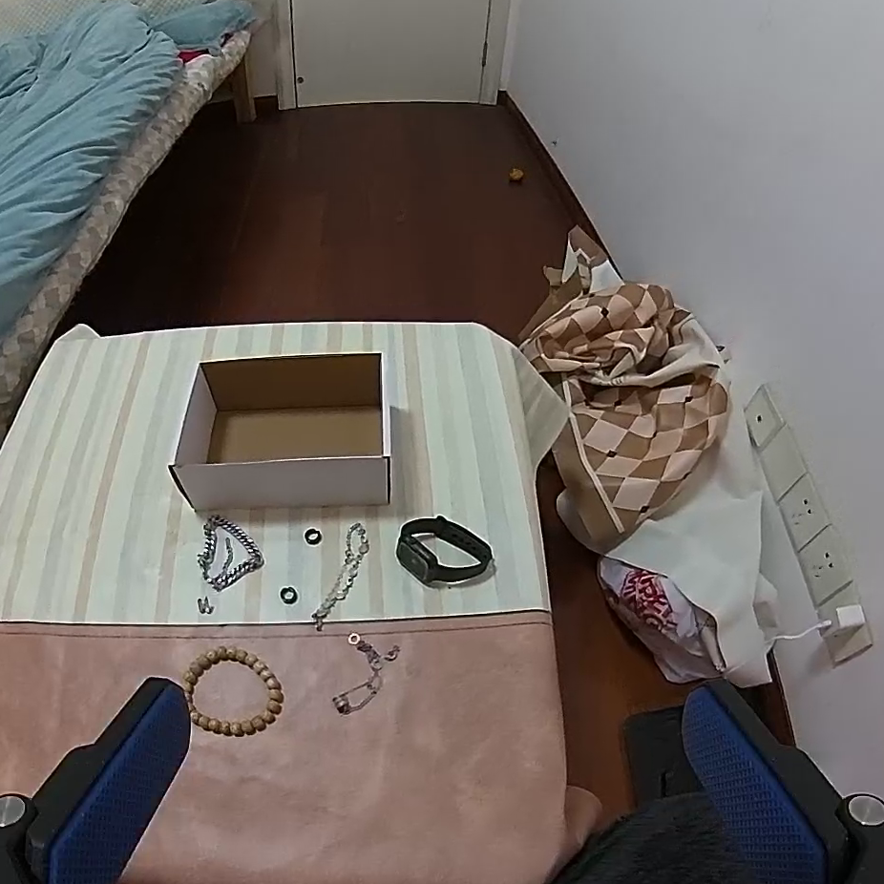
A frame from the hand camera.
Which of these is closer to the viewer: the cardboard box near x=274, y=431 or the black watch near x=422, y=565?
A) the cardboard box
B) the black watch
B
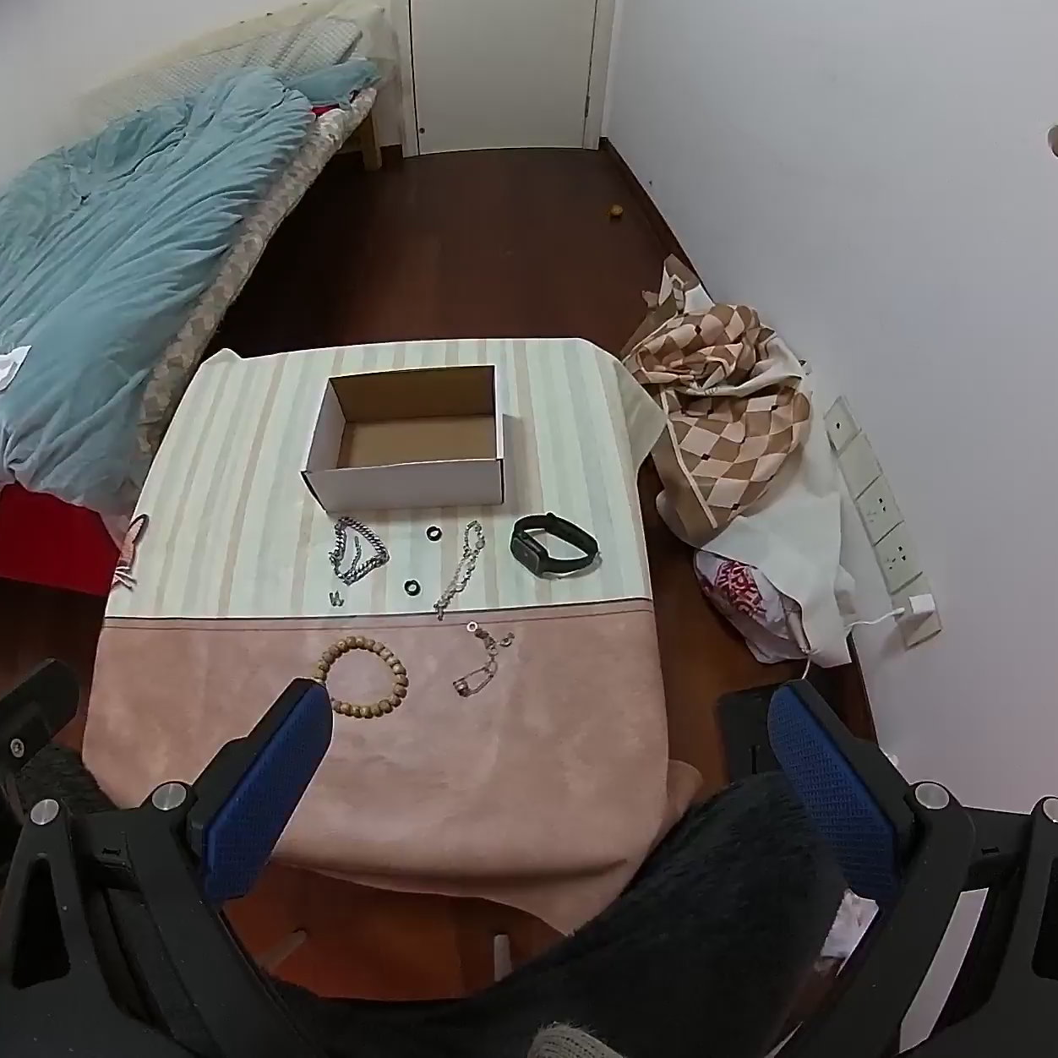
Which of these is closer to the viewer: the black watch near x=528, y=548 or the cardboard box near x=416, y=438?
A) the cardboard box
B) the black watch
B
